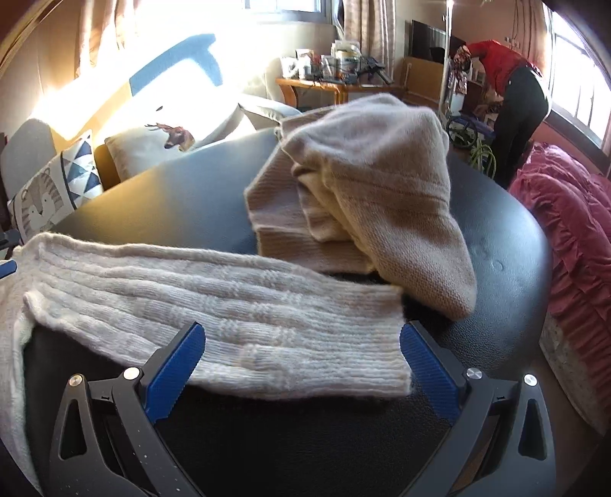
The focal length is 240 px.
Checking pixel (123, 114) against pixel (386, 260), the one with less depth is pixel (386, 260).
Looking through the camera, the crumpled beige knit garment near (362, 198) is about 0.172 m away.
Comparing pixel (416, 442) and pixel (119, 350), the more distant object is pixel (119, 350).
Pixel (386, 260) and the crumpled beige knit garment near (362, 198) sit about 0.051 m from each other.
Pixel (152, 98) has a depth from the camera of 0.599 m.
From where the picture was taken, pixel (375, 194) is about 0.169 m away.
distance from pixel (119, 350) to pixel (346, 213) is roughly 0.206 m
A string stretched from pixel (416, 442) to pixel (375, 194) would measure 0.180 m.
